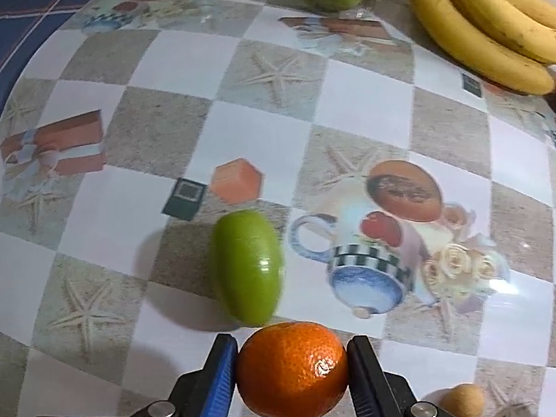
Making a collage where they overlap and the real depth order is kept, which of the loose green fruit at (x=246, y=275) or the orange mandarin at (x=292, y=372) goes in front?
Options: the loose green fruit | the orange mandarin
the orange mandarin
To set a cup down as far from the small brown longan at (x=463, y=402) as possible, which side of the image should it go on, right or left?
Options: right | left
left
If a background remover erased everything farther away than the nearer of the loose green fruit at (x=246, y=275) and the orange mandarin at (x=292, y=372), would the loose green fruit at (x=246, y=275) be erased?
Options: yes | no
yes
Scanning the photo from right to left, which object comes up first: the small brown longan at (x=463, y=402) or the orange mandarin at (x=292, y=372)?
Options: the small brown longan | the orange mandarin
the small brown longan
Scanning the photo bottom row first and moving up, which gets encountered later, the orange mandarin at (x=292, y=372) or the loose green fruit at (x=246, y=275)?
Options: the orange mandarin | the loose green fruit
the loose green fruit
